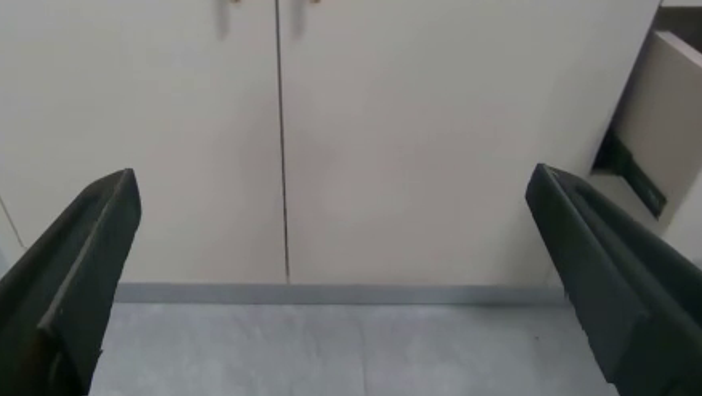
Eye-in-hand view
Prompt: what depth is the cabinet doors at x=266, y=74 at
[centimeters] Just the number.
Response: 61.7

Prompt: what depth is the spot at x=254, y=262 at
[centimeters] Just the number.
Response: 83.0

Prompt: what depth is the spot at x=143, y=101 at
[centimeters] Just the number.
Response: 62.2

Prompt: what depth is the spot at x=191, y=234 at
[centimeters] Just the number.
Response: 77.7

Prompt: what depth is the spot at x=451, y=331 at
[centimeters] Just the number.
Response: 95.4

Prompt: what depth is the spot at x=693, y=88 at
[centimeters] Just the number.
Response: 57.8

